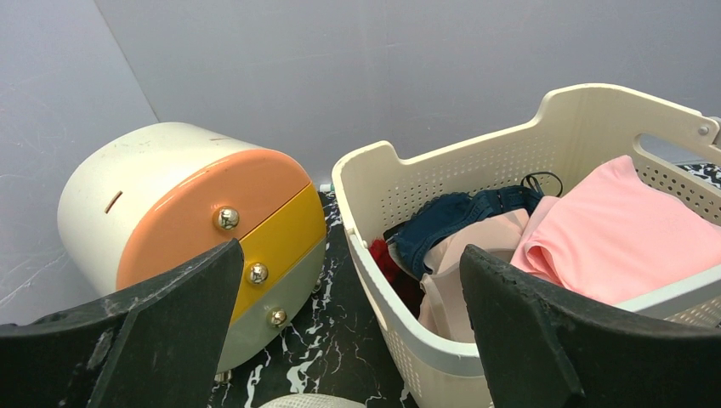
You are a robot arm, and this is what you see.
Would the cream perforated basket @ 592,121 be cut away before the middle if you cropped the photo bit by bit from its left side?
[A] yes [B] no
B
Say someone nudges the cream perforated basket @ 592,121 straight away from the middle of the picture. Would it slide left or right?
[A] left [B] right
B
